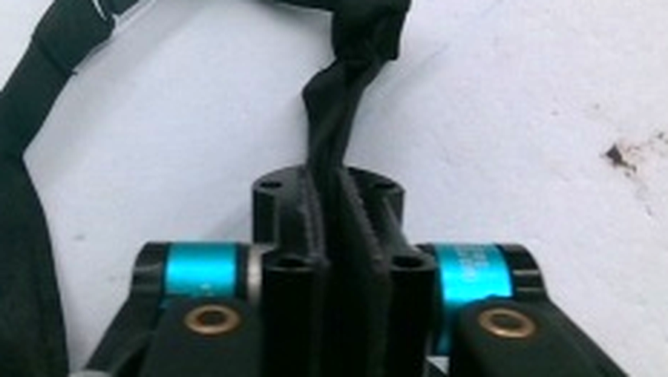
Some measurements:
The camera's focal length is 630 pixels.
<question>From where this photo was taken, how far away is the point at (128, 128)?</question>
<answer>about 12 cm</answer>
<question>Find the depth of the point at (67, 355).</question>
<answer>about 9 cm</answer>
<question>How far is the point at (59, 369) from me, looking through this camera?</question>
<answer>about 9 cm</answer>
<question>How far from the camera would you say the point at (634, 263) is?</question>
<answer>about 12 cm</answer>
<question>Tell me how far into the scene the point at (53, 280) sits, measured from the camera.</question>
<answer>about 11 cm</answer>
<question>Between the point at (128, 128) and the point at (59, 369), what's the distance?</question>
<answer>about 5 cm</answer>
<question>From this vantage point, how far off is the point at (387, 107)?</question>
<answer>about 13 cm</answer>
